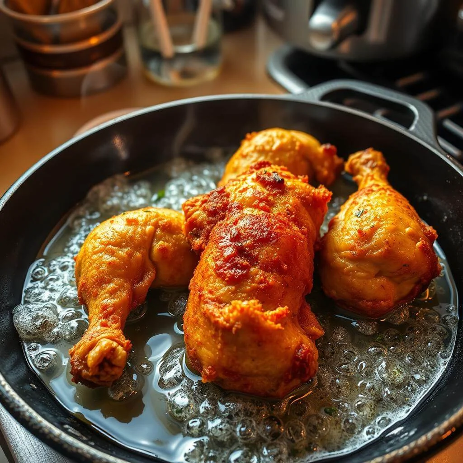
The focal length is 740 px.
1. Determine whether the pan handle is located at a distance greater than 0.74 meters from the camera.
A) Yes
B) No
B
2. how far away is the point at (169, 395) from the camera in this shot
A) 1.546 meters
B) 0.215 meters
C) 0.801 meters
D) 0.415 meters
D
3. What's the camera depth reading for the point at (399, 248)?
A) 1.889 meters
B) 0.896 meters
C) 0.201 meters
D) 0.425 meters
D
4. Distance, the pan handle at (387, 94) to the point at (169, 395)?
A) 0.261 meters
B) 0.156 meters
A
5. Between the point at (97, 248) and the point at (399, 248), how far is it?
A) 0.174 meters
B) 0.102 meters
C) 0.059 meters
A
